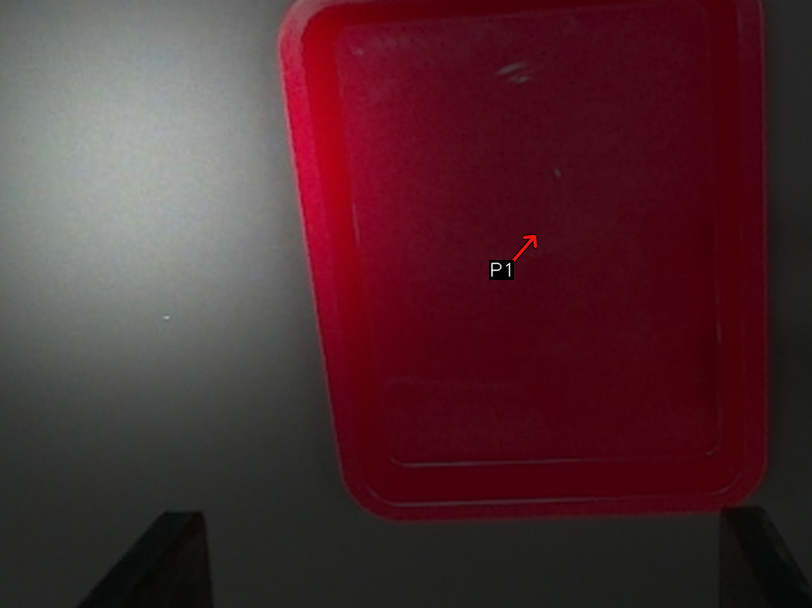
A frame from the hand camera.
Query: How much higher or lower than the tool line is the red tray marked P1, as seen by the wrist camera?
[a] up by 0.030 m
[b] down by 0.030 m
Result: a
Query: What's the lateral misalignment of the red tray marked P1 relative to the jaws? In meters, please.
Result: right by 0.017 m
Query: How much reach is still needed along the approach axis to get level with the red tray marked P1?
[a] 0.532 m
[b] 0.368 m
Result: b
